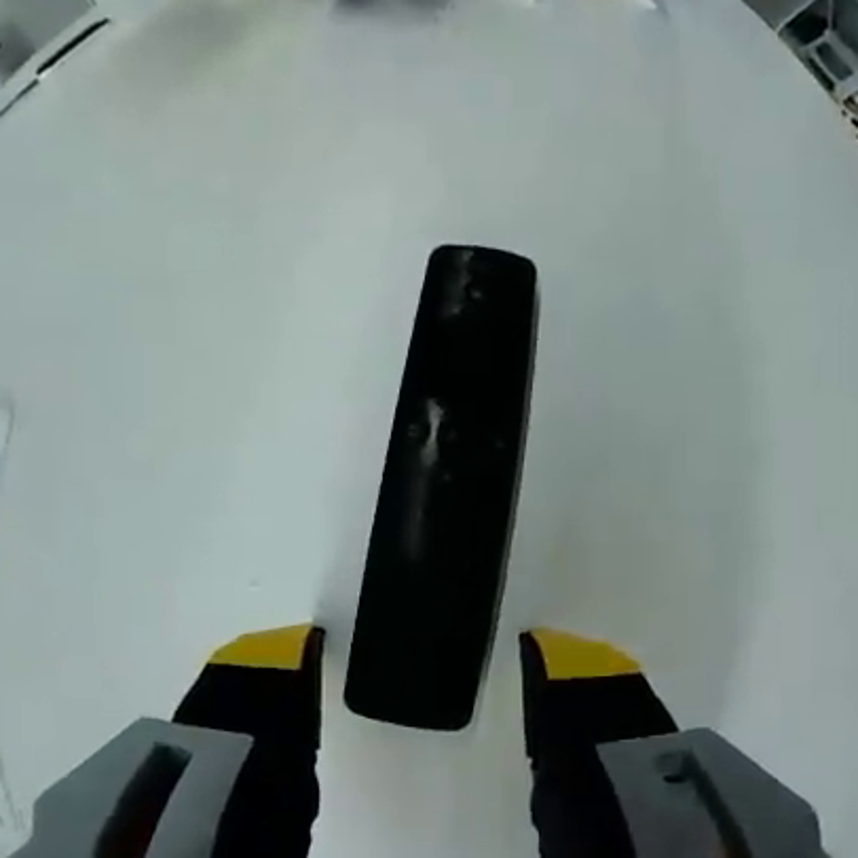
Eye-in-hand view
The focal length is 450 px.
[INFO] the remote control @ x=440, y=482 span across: 4 cm
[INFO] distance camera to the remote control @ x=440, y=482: 11 cm
